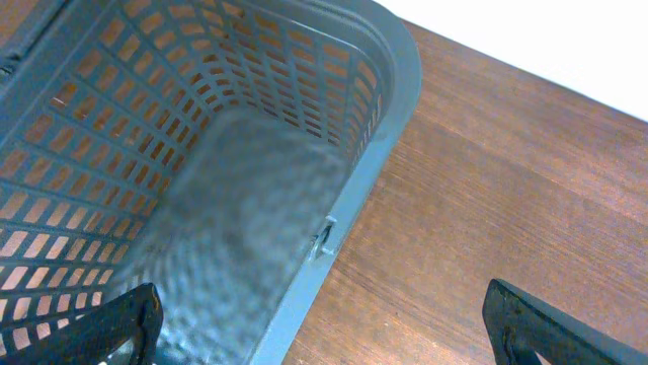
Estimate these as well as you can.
In this image, the grey basket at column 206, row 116 sits on the gripper's left.
To be level with the grey basket, the gripper must still advance 15.9 inches.
